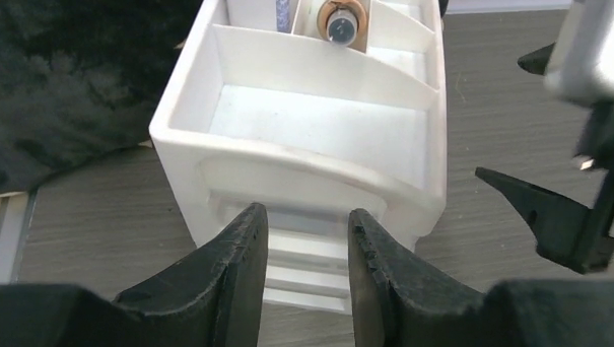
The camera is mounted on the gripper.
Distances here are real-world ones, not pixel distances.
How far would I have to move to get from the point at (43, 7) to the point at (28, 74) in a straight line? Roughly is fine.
0.06 meters
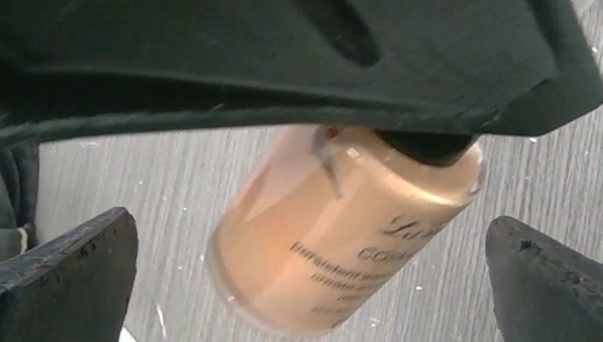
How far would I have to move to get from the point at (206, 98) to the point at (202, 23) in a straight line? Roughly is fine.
0.01 meters
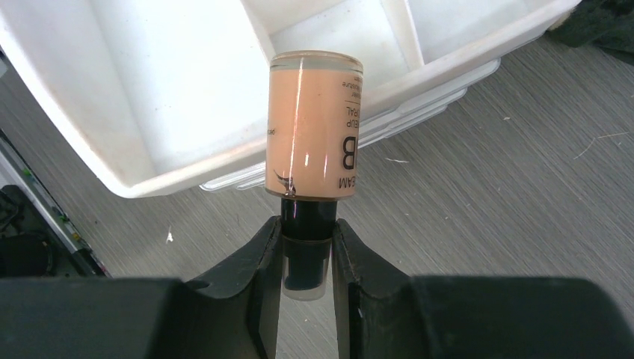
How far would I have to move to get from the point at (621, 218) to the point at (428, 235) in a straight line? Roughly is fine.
0.19 meters
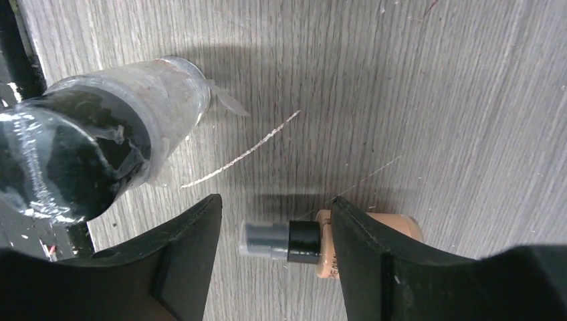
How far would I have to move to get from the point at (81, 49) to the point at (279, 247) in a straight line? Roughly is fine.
0.14 meters
